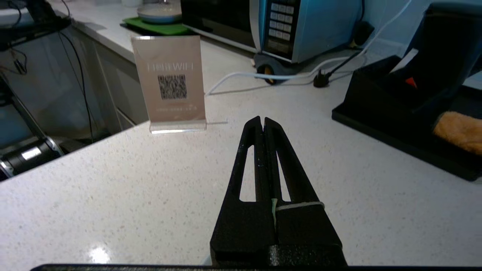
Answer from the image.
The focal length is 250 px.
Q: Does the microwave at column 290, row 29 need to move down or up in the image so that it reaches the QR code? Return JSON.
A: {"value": "down"}
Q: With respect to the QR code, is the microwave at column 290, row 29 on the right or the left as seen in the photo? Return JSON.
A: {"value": "right"}
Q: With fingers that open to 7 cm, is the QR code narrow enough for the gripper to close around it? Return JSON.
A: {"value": true}
